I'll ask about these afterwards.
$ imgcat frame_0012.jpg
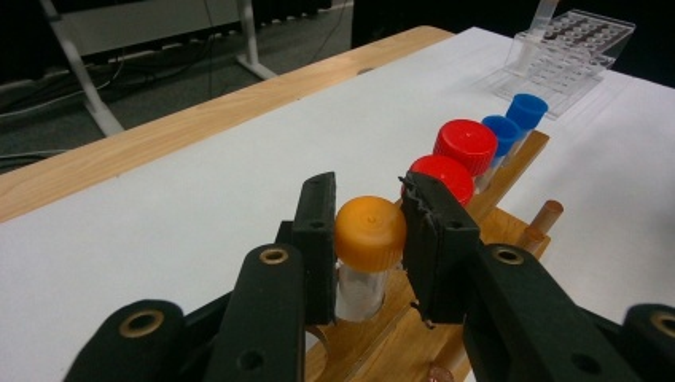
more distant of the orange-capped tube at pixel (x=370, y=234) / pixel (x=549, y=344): The orange-capped tube at pixel (x=370, y=234)
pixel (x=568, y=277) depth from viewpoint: 237 millimeters
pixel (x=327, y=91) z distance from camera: 415 millimeters
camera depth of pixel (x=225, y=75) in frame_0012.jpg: 1765 millimeters
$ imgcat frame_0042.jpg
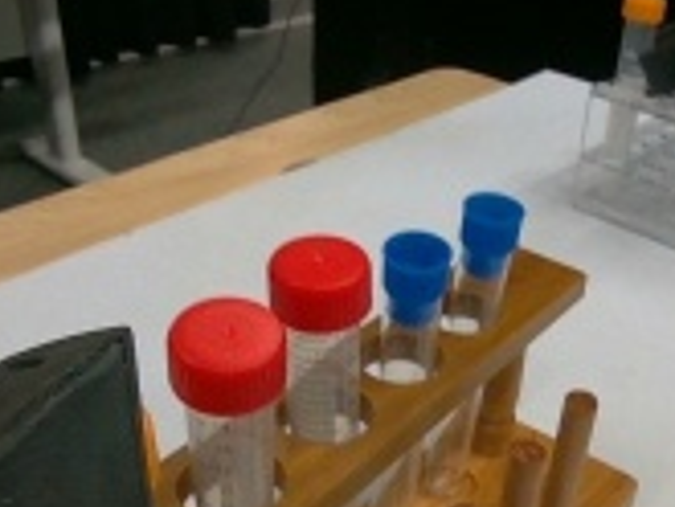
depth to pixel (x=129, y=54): 2563 millimeters
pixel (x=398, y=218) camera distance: 489 millimeters
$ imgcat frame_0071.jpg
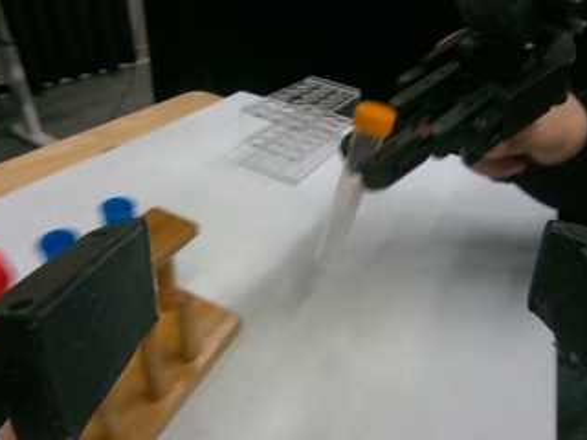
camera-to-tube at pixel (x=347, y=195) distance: 232 millimeters
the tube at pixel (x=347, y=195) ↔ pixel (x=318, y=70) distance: 950 millimeters
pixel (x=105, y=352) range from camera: 73 millimeters
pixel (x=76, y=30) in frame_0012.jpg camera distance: 1290 millimeters
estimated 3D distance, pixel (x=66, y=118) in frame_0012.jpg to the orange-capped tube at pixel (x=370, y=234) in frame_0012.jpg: 1803 millimeters
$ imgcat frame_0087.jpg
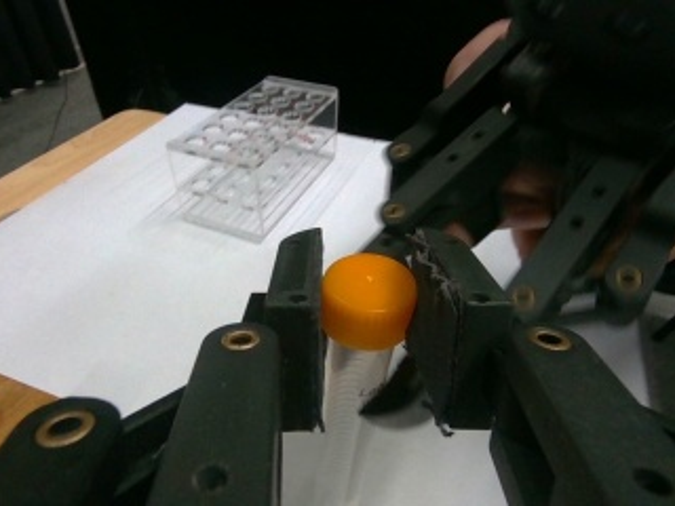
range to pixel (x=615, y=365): 294 millimeters
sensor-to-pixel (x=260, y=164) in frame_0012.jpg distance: 311 millimeters
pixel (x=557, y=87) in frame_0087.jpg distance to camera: 127 millimeters
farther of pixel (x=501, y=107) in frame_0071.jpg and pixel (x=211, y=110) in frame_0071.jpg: Pixel (x=211, y=110) in frame_0071.jpg
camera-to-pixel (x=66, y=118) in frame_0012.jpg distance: 1441 millimeters
